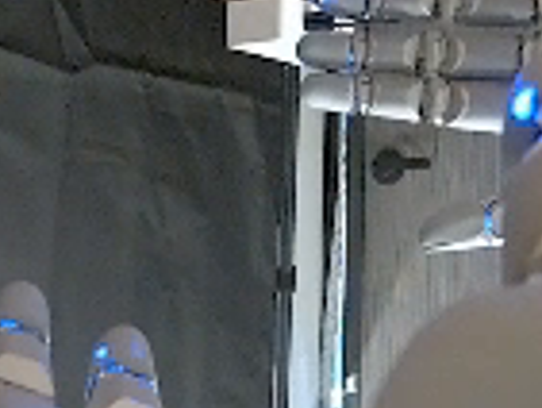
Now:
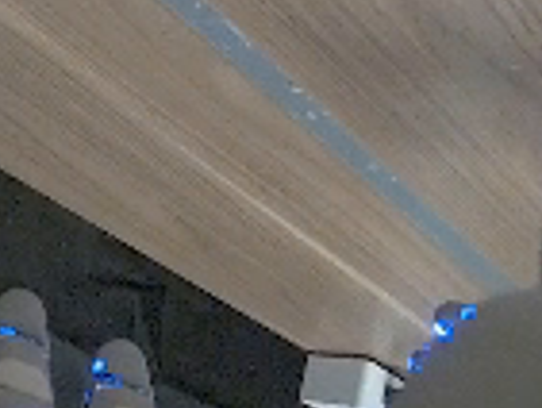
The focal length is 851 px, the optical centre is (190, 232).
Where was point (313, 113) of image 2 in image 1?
out of view
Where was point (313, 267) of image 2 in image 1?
out of view
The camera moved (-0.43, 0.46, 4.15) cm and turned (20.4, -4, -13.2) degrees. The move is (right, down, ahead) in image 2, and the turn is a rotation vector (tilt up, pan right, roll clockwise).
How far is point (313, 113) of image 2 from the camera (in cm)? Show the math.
In image 1: out of view, so can't triangulate
Depth by eye ≈ 40.8 cm
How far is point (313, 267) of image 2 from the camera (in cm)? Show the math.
In image 1: out of view, so can't triangulate
Depth by eye ≈ 59.9 cm
